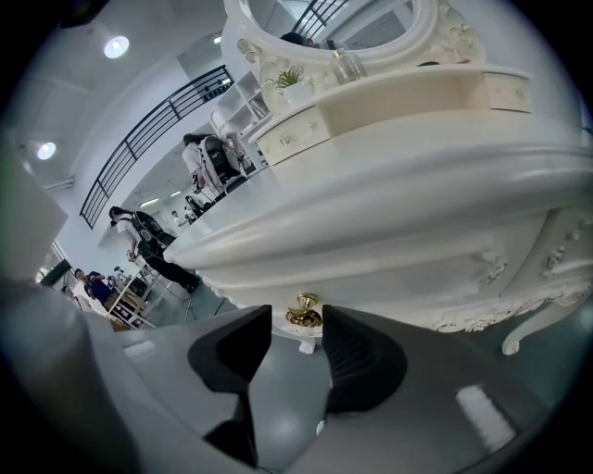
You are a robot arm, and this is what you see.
* **d(the surface at column 275, row 160, the surface at column 327, row 138):** 13.8 centimeters
* **the surface at column 182, row 149 camera distance:** 253.9 centimeters
* **range the surface at column 295, row 129 to the surface at column 296, row 116:** 2.8 centimeters
* **measured depth of the surface at column 275, row 160:** 32.9 centimeters
* **Euclidean distance the surface at column 215, row 167 to the surface at column 182, row 149:** 286.4 centimeters
